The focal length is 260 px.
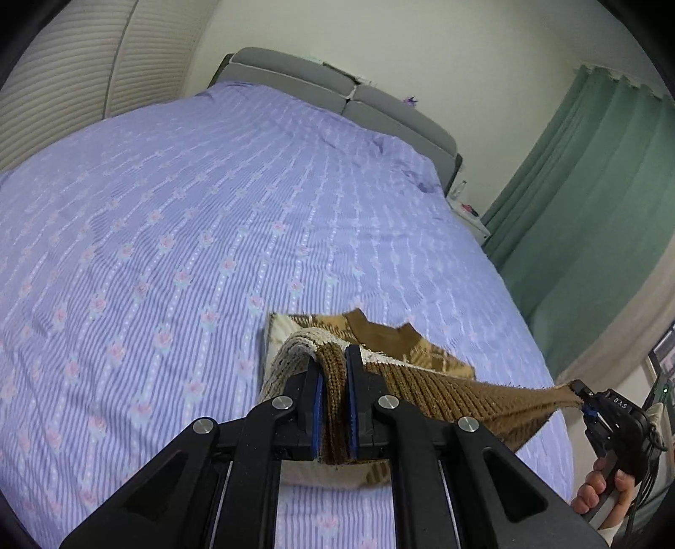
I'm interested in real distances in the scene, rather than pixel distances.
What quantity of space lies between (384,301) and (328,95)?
1.535 meters

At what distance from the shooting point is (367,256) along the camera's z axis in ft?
1.634

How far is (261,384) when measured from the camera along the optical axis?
25.6cm

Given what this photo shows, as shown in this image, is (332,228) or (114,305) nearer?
(114,305)

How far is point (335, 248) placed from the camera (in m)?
0.461

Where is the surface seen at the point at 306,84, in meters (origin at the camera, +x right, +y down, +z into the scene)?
(-0.179, -1.283, 1.275)

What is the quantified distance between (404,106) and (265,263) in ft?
5.622

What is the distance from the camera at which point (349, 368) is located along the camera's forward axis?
9.5 cm

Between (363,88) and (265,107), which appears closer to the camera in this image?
(265,107)

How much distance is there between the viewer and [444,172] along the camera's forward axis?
160.2cm

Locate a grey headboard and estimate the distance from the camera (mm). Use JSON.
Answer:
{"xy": [338, 93], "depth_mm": 1343}

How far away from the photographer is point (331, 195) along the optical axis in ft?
2.031

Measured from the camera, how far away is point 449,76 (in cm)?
133.1

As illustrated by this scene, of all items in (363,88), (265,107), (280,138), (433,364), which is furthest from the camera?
(363,88)

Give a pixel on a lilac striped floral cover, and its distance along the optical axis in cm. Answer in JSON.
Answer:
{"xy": [211, 220], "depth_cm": 37.5}

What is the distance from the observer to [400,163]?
1.147 metres

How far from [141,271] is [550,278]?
1866 mm

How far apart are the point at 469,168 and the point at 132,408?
7.823ft

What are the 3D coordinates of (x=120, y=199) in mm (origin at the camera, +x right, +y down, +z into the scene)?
(-361, -148, 308)
